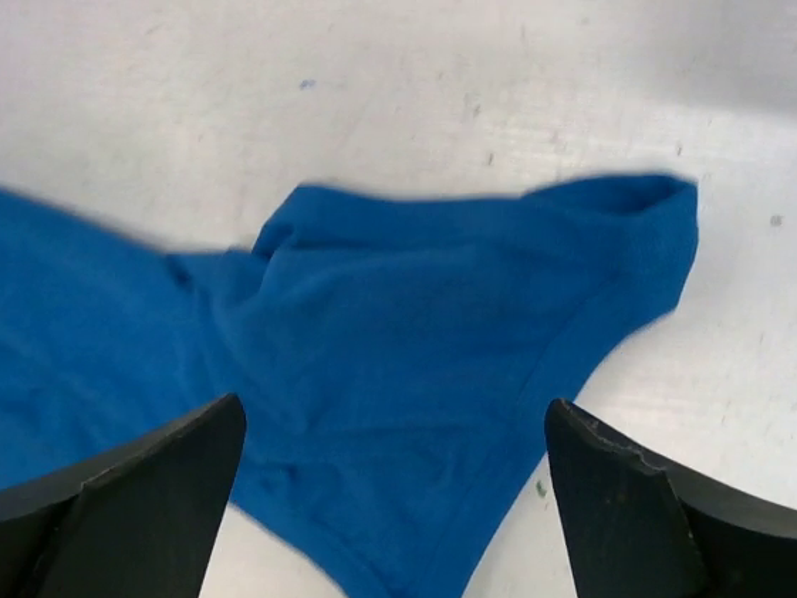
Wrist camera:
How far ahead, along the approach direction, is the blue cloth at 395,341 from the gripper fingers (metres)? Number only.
0.086
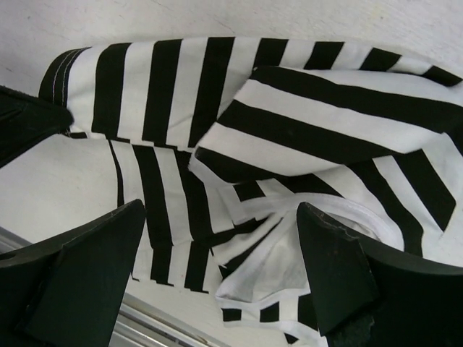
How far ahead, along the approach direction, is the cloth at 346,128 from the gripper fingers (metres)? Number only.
0.068
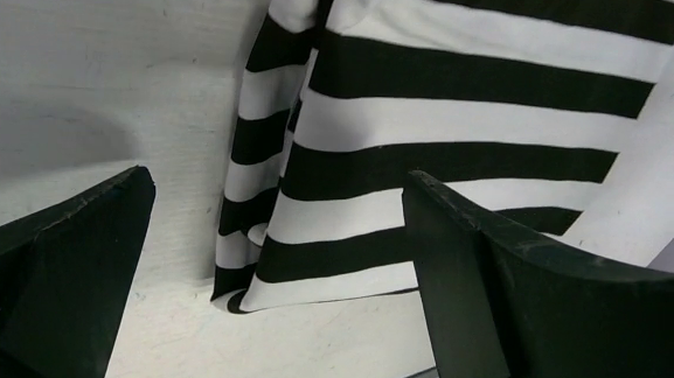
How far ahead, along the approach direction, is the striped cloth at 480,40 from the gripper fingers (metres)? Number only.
0.052
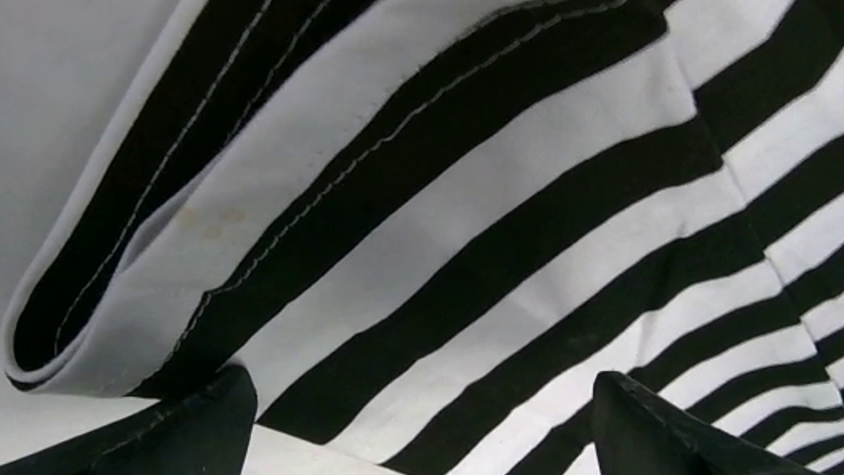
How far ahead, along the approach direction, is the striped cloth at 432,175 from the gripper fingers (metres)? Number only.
0.019
